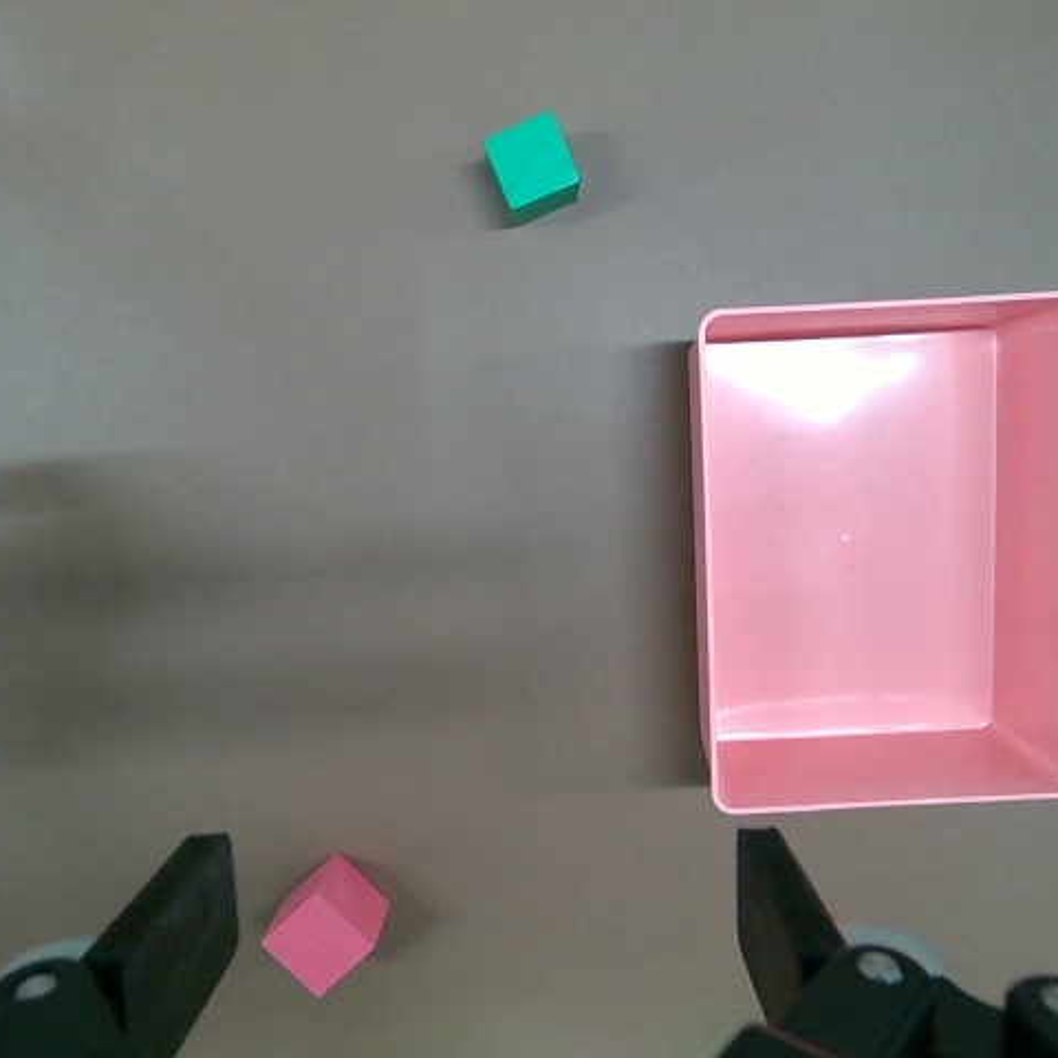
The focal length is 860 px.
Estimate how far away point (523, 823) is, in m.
0.664
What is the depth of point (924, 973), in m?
0.104
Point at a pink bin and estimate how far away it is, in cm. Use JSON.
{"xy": [898, 450], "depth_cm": 62.0}
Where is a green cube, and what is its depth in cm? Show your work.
Location: (534, 170)
Edges: (517, 127), (551, 211)
Apparent span = sqrt((551 - 517)^2 + (211 - 127)^2) = 91 px
Real span: about 5.7 cm
Depth = focal length * real span / apparent span = 860 * 5.7 / 91 = 53.9 cm
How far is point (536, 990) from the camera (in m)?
0.683
